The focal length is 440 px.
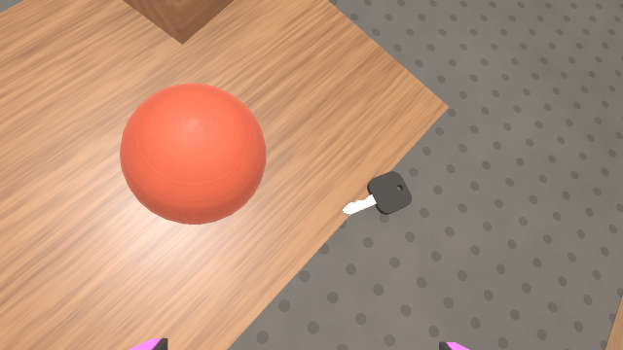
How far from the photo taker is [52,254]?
209 millimetres

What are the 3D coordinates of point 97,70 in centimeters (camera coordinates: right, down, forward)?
(-12.2, -6.0, 24.8)

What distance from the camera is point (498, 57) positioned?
32.1 cm

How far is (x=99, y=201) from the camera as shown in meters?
0.22

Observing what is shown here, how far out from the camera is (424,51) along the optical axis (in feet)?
1.01

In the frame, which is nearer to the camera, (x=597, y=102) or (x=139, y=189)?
(x=139, y=189)

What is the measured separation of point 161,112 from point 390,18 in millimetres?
198

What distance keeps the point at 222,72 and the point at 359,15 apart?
0.360 feet

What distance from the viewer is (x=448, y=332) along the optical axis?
0.781 feet

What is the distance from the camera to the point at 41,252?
20.8cm

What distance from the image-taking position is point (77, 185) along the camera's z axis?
0.22 metres

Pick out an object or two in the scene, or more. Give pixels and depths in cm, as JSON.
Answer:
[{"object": "ball", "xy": [193, 154], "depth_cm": 17.5}, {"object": "key", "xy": [383, 195], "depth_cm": 25.5}]

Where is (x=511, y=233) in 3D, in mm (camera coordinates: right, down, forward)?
(124, 36, 269)

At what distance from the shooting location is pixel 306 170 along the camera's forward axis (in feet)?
0.83

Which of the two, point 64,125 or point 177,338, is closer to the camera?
point 177,338

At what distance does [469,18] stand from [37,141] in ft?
0.98

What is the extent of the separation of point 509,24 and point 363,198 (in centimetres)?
19.6

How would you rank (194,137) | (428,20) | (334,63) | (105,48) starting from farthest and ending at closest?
(428,20), (334,63), (105,48), (194,137)
